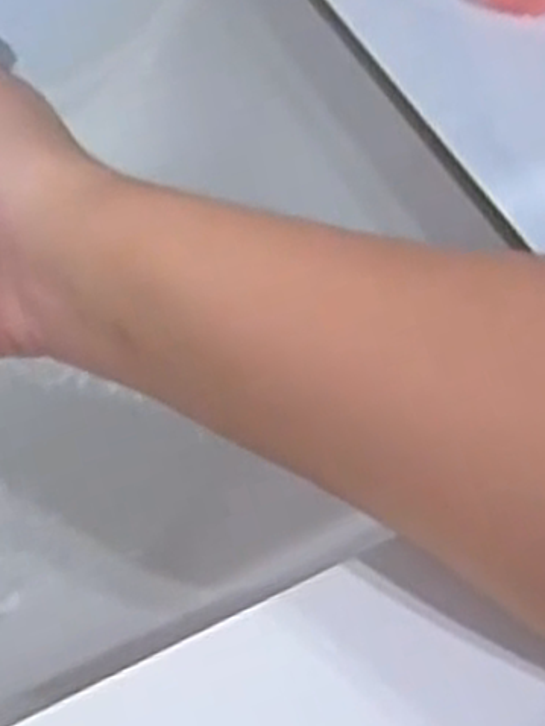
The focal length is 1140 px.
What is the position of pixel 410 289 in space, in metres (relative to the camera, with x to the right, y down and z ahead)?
(0.038, -0.021, 0.314)

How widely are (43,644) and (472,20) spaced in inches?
11.95

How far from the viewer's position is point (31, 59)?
533 mm

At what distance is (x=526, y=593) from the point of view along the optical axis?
1.025 ft

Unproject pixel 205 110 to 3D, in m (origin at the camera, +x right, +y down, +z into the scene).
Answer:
(-0.031, -0.118, 0.525)

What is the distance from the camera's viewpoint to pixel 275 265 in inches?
12.76

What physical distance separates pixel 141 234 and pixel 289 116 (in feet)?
0.641

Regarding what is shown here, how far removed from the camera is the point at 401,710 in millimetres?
325

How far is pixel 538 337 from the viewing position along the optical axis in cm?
29.9

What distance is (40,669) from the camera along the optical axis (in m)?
0.407

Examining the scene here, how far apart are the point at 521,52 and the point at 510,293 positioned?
20.0cm

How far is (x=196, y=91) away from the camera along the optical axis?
528mm

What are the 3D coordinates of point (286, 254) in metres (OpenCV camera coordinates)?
(0.004, -0.031, 0.325)

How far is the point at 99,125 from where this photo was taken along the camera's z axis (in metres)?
0.535

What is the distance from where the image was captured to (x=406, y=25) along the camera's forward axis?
1.553 feet
